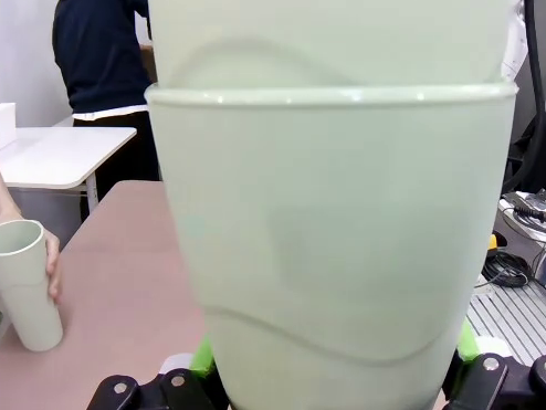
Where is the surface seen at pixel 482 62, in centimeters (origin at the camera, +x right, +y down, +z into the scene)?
(3.5, -2.4, 5.8)

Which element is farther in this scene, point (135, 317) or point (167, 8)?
point (135, 317)

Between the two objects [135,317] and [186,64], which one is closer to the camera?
[186,64]

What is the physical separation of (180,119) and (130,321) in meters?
0.541

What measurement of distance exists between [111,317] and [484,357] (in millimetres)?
551

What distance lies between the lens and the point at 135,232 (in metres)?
0.771

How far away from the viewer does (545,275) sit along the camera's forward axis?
87.2 cm

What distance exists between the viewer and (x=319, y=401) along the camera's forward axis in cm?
8.4

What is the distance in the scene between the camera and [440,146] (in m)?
0.058

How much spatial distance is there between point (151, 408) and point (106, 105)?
164.5 centimetres

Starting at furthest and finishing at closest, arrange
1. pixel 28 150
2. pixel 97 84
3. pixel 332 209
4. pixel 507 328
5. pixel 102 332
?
pixel 97 84 → pixel 28 150 → pixel 507 328 → pixel 102 332 → pixel 332 209

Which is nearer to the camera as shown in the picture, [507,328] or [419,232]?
[419,232]

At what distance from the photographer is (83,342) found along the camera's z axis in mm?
485

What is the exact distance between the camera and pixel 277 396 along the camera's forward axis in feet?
0.285

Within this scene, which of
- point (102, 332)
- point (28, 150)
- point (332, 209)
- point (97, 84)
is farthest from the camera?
point (97, 84)

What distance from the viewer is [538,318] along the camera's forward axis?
76.0cm

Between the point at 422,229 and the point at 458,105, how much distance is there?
22 mm

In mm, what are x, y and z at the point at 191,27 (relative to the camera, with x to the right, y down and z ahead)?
(-14, -29, 61)

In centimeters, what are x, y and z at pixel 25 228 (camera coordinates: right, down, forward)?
(-31.2, 3.1, 43.9)

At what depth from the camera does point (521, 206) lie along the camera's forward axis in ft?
3.429

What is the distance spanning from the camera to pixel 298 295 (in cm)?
7.1

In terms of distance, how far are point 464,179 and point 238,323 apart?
2.07 inches

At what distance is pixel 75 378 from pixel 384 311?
1.594 feet
